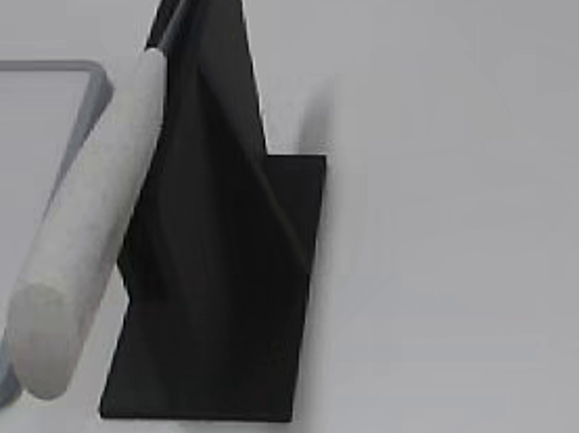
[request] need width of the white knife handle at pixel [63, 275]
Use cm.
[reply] 2.1 cm.
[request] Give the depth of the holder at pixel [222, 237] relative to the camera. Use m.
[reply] 0.410 m.
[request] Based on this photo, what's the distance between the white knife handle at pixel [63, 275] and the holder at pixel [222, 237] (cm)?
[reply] 14.5 cm.
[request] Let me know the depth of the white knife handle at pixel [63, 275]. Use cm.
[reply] 26.7 cm.
